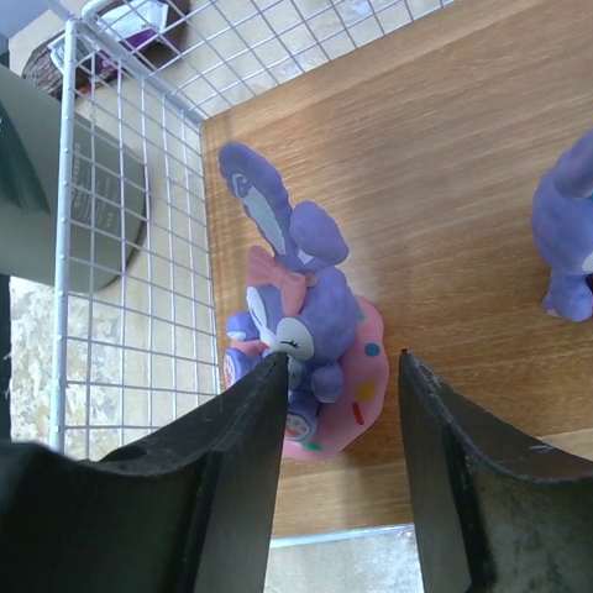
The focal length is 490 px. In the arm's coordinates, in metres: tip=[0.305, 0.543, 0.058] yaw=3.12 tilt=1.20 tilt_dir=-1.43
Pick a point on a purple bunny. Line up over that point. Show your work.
Purple bunny: pixel (303, 309)
Spot straight below the gripper: (340, 362)
Error right in the picture ≈ -0.005 m
Error up in the picture ≈ 0.014 m
Picture right, in the arm's axes = (cos(yaw), sin(yaw)) = (cos(3.12), sin(3.12)) = (-1.000, 0.022)
Picture up, in the arm's axes = (-sin(yaw), cos(yaw)) = (-0.022, -1.000)
Move = error right · picture right + error up · picture up = -0.005 · (-1.000, 0.022) + 0.014 · (-0.022, -1.000) = (0.005, -0.014) m
Goal = tip + move = (0.305, 0.543) + (0.005, -0.014) = (0.310, 0.529) m
Length of the move = √(0.005² + (-0.014)²) = 0.015 m
Lined up already (within 0.02 m)? 0.015 < 0.02, so yes
